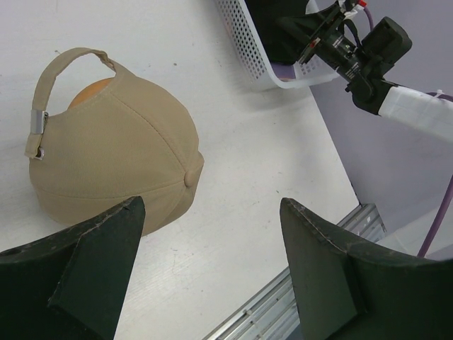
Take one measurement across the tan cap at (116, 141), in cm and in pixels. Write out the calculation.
Actual size ≈ 15.3 cm
Endpoints: (31, 129), (200, 154)
Apparent size = √((200 - 31)² + (154 - 129)²) = 171 px
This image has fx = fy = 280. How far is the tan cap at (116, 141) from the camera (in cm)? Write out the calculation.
Depth = focal length × actual size / apparent size = 280 × 15.3 / 171 = 25.1 cm
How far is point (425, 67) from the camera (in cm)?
61.5
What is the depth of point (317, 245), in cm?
9.1
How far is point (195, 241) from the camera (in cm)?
50.1
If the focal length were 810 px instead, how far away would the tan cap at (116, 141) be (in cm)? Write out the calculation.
Depth = focal length × actual size / apparent size = 810 × 15.3 / 171 = 72.5 cm
